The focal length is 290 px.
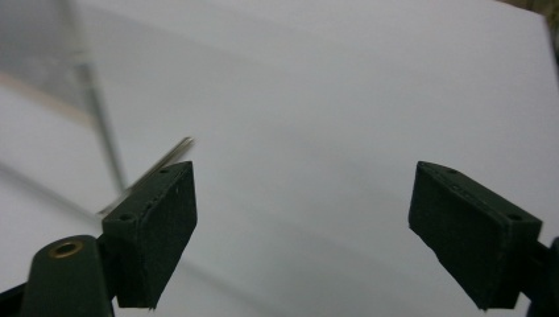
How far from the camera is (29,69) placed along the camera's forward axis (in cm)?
21.6

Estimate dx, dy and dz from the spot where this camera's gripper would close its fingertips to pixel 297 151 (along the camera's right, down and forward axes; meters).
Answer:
(0.003, -0.011, 0.079)

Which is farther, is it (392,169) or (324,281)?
(392,169)

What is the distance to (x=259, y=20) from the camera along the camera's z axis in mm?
282

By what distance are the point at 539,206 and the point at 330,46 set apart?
0.650ft

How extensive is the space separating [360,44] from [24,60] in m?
0.282

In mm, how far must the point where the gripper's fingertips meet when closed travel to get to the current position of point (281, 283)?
64

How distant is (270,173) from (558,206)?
7.33 inches

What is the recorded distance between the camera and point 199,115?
0.667 feet

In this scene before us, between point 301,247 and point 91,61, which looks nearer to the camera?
point 301,247

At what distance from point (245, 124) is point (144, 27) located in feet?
0.493

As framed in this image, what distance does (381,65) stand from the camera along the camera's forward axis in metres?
0.256

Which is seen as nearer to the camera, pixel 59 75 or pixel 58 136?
pixel 58 136

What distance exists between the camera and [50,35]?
242mm

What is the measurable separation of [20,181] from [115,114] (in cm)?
6.6

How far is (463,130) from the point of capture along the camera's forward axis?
0.217 m

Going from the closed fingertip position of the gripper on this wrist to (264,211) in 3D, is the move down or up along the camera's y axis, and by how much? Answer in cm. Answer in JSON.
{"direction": "down", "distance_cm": 2.4}

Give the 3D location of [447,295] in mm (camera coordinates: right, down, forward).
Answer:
(87, 70, 146)

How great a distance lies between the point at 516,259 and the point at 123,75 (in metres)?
0.249

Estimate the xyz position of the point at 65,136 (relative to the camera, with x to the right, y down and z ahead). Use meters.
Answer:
(-0.137, -0.014, 0.182)

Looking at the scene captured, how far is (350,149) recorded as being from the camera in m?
0.196

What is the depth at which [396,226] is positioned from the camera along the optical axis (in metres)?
0.167

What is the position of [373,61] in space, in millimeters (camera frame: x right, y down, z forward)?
(86, -87, 259)

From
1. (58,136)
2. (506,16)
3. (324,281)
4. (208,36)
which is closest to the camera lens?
(324,281)

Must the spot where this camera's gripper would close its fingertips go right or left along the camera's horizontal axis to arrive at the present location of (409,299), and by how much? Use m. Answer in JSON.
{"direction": "right", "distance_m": 0.057}

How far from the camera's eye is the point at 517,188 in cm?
19.0

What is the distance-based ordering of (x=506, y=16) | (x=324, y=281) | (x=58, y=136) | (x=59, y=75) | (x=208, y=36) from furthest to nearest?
(x=506, y=16), (x=208, y=36), (x=59, y=75), (x=58, y=136), (x=324, y=281)
